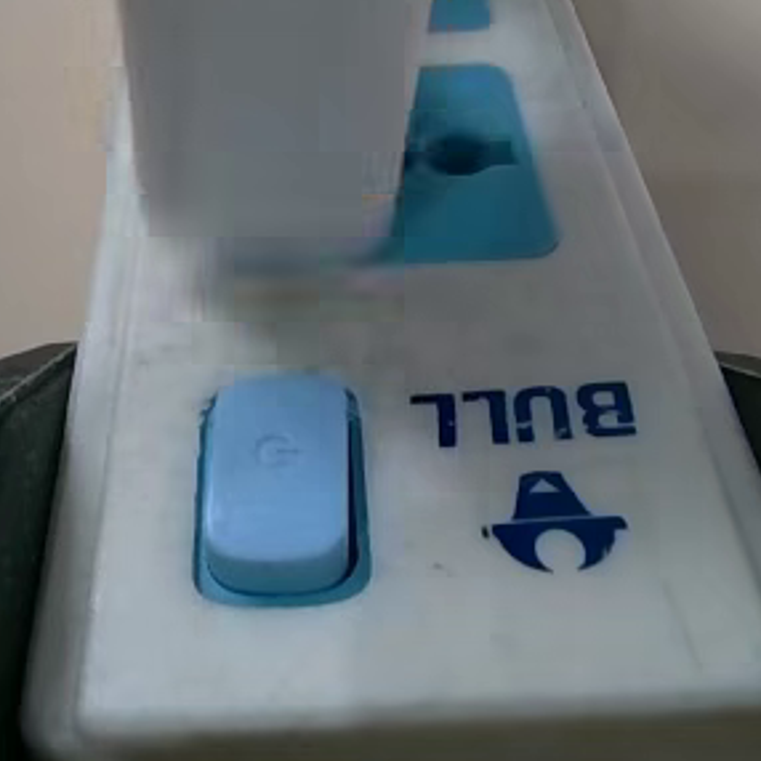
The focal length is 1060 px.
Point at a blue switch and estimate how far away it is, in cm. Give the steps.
Pixel: (275, 453)
Edge pixels: (203, 484), (349, 484)
Size in the image = 349 − 203 = 146 px
Physical size ≈ 1.1 cm
Distance from the camera = focal length × physical size ÷ size in the image = 1060 × 1.1 ÷ 146 = 8.0 cm
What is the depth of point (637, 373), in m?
0.084
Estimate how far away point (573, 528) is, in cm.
7.6
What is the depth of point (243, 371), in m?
0.086
